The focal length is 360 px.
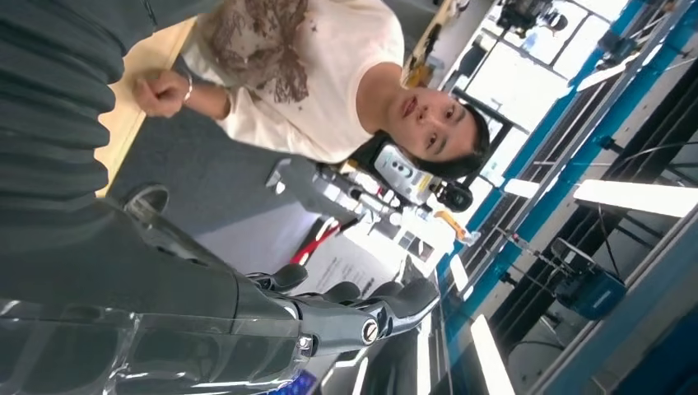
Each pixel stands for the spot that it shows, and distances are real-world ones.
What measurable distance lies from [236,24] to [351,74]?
11.04 inches

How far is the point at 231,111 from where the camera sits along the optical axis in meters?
0.806

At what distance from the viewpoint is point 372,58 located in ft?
2.592

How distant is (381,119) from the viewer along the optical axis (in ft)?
2.709

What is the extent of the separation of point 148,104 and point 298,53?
35.5cm

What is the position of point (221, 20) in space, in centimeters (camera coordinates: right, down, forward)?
(-28.6, -40.8, 79.1)

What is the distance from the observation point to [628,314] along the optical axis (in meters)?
1.895

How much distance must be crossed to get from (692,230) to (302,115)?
2154 mm

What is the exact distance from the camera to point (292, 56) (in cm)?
79.5

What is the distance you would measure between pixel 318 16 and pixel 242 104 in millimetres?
254

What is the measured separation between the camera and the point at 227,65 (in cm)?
82.6

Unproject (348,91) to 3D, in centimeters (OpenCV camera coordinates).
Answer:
(0.1, -25.1, 80.6)

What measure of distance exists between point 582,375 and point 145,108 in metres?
2.483

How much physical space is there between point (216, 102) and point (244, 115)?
0.234 feet

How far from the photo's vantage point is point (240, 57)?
815mm

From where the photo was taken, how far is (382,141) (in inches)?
80.62

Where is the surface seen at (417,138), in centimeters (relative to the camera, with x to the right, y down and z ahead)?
(15.4, -14.1, 78.9)

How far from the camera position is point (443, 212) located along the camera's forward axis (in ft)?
6.773
